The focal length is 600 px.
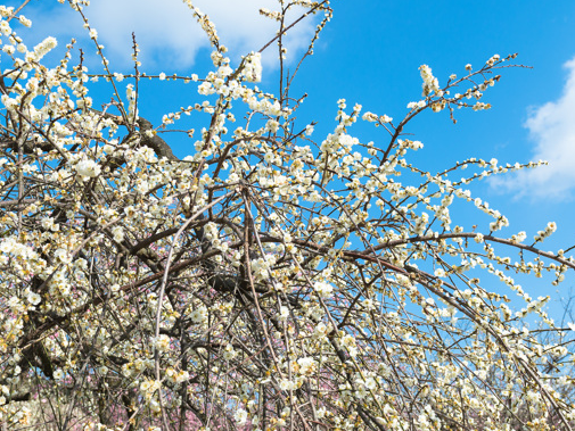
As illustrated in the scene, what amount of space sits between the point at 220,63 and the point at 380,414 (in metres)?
2.15

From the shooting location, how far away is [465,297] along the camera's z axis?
3.04 meters

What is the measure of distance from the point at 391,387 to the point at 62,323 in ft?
5.93

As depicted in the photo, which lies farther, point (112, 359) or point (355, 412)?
point (112, 359)

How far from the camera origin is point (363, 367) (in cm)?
256

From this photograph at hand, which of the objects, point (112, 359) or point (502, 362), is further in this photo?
point (112, 359)

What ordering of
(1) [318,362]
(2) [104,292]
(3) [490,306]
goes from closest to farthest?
(1) [318,362]
(3) [490,306]
(2) [104,292]

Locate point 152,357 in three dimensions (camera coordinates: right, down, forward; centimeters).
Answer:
(-54, 57, 242)

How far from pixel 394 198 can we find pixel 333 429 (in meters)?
1.68

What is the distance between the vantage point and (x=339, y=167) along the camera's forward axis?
330 cm

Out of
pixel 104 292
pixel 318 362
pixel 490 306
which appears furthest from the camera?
pixel 104 292

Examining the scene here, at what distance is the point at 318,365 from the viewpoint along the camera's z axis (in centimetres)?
247

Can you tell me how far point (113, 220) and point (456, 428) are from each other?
220 centimetres

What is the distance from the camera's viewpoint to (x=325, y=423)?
239cm

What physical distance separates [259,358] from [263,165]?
134cm

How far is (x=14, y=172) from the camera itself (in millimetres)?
3704

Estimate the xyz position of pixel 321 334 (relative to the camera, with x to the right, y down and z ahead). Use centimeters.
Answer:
(14, 48, 238)

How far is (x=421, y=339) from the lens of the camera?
11.6 ft

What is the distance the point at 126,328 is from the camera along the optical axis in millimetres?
3499

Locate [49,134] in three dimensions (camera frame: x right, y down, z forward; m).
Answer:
(-1.41, -0.47, 3.68)

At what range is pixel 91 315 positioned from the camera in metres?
3.46

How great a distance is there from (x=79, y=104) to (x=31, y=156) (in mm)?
616

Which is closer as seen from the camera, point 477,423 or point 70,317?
point 70,317
